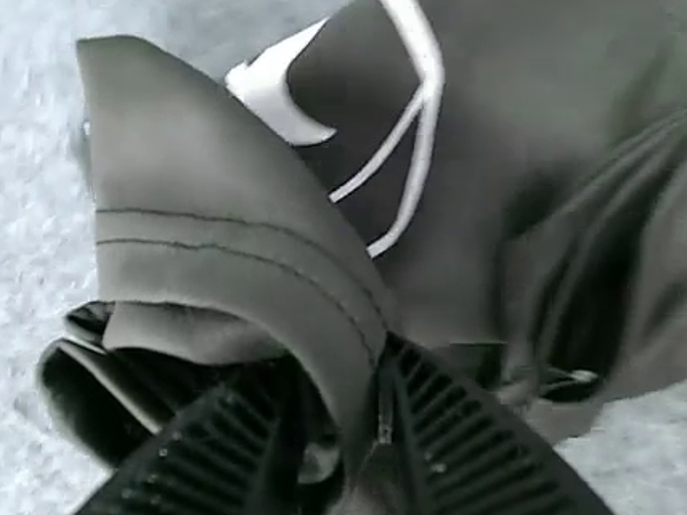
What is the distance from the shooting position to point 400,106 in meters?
0.198

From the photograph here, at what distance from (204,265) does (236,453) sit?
31 mm

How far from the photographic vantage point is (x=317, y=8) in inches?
8.04

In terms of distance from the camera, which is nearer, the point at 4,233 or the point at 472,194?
the point at 472,194

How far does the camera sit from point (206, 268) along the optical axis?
116mm

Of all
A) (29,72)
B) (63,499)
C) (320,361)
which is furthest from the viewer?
(63,499)

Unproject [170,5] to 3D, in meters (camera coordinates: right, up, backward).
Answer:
(-0.049, 0.072, -0.209)

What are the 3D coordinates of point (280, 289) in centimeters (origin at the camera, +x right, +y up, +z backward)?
(-1.0, -0.5, -11.5)

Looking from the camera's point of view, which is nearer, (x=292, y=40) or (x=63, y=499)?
(x=292, y=40)

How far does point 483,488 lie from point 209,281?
5.1 cm

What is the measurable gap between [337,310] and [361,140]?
0.303ft

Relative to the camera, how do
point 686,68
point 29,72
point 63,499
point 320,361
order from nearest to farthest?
point 320,361 < point 686,68 < point 29,72 < point 63,499

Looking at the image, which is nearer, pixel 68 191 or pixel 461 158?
pixel 461 158

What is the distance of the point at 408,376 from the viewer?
116 millimetres

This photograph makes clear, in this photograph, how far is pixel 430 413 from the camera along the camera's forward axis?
0.105 metres

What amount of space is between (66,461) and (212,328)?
0.506ft

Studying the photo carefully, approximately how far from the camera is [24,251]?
0.758ft

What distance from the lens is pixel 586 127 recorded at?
19.1 centimetres

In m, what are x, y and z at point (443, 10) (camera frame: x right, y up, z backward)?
(0.027, 0.066, -0.191)

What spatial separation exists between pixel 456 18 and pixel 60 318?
0.151 meters

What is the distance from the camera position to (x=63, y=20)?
0.213 meters

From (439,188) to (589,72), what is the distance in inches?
1.98

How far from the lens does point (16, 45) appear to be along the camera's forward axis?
8.53 inches
